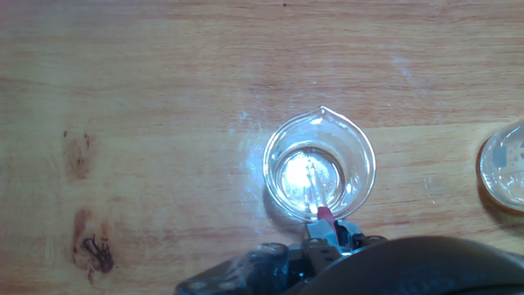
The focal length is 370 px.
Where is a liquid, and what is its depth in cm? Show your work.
Position in the image: (309, 172)
Edges: (281, 193), (338, 163)
Size in pixels = √((338 − 281)² + (193 − 163)²) = 64 px
True size ≈ 5.7 cm
Depth = focal length × true size / size in pixels = 370 × 5.7 / 64 = 33.0 cm
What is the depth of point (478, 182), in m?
0.32
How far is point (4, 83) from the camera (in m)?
0.35
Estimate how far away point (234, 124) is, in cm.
33.4
